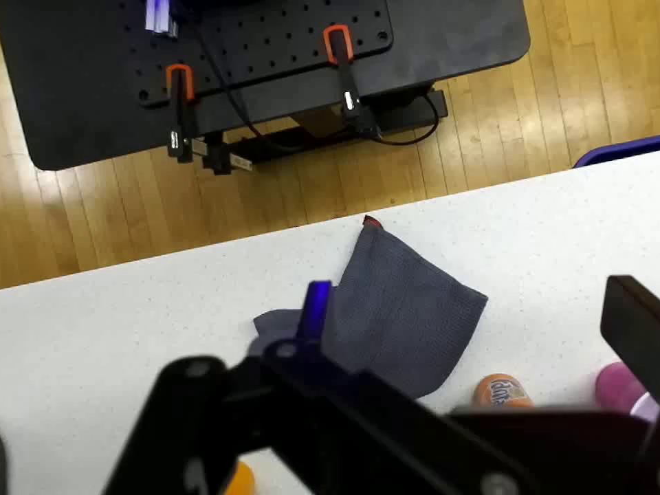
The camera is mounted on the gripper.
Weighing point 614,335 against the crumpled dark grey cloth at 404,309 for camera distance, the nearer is point 614,335.
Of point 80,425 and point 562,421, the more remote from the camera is point 80,425.
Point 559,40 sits 55 inches from the camera.
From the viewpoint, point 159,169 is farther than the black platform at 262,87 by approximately 41 inches.
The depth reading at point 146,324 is 24 inches.
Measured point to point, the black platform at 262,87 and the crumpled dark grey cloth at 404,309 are 11 inches apart.
